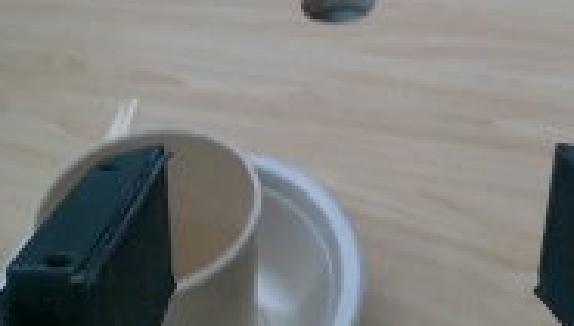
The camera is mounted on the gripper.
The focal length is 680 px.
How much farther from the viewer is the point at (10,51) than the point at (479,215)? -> 143 mm
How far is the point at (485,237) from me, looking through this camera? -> 302 mm
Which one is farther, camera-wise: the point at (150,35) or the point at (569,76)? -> the point at (150,35)
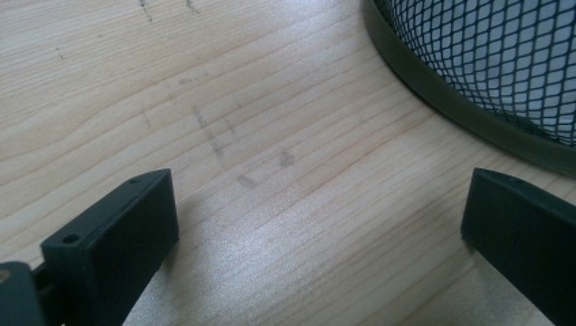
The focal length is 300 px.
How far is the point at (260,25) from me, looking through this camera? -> 154 mm
